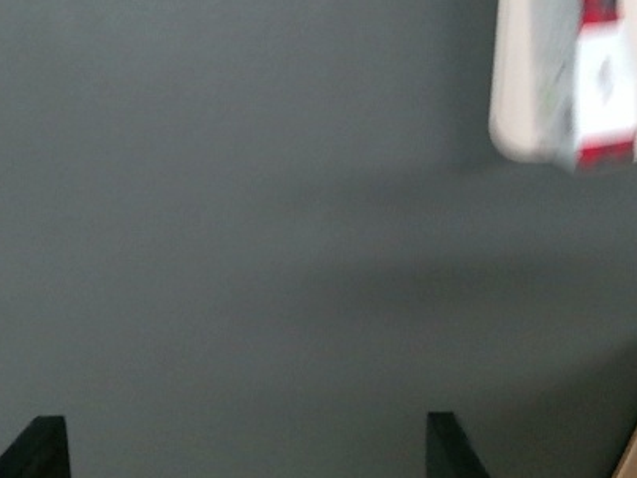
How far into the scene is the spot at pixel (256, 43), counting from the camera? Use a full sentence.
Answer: In this image, the depth of the spot at pixel (256, 43) is roughly 491 mm.
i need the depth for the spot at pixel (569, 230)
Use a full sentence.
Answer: The camera sees the spot at pixel (569, 230) at a depth of 550 mm.
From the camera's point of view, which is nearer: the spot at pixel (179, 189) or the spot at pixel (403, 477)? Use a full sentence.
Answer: Between the spot at pixel (179, 189) and the spot at pixel (403, 477), the lens is nearest to the spot at pixel (179, 189).
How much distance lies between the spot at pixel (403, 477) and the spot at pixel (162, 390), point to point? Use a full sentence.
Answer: In the real scene, the spot at pixel (403, 477) and the spot at pixel (162, 390) are separated by 254 mm, point to point.
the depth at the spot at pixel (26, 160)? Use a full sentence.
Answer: From the lens, the spot at pixel (26, 160) is about 511 mm away.
